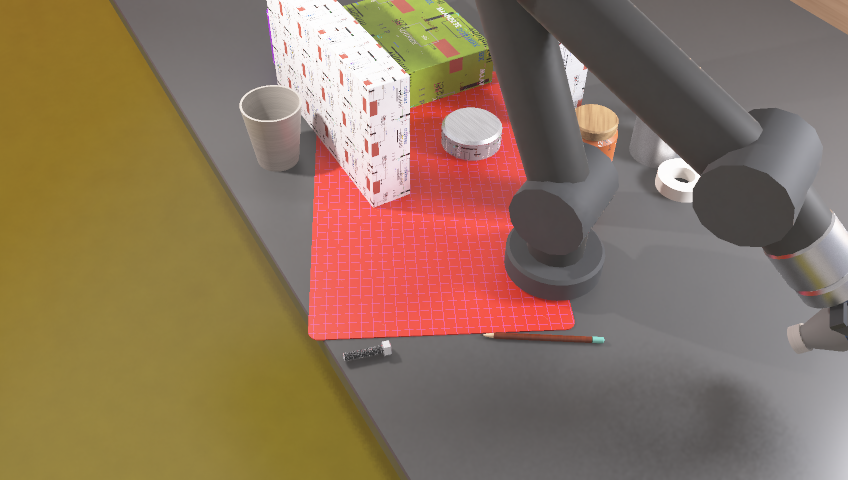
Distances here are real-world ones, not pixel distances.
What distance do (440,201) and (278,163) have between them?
0.748ft

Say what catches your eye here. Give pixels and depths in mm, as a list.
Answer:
- bolt (369, 351): 941 mm
- box (427, 45): 1274 mm

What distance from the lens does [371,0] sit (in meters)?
1.36

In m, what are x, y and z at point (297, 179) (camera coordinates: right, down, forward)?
(-0.172, -0.083, 1.158)

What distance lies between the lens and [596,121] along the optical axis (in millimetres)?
1017

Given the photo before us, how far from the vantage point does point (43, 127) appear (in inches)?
97.55

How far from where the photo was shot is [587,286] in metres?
1.00

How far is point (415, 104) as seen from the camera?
1270mm

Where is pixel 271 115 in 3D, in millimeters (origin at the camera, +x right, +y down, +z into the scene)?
(-211, -172, 1174)

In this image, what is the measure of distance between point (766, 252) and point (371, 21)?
2.426 feet

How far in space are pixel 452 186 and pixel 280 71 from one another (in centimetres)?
33.4

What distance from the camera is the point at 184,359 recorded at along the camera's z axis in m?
1.90

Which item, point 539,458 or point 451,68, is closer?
point 539,458

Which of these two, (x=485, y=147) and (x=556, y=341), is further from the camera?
(x=485, y=147)

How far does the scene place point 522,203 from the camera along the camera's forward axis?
93.8 centimetres

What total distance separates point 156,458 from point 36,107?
1.33 metres

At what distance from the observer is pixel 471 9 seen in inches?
58.12

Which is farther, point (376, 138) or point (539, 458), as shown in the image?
point (376, 138)
